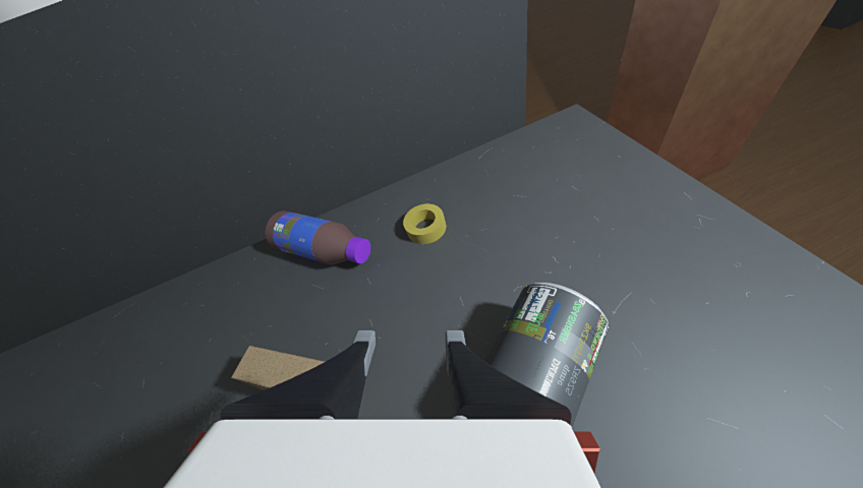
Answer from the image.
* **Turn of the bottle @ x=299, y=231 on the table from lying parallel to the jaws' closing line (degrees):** 24
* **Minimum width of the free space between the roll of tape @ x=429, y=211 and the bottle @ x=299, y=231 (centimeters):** 4.8
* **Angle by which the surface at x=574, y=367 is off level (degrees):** 42
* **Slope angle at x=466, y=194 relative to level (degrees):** 0
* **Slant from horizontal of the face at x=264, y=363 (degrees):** 0
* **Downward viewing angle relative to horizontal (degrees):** 51
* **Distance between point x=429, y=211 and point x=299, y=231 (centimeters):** 16.4
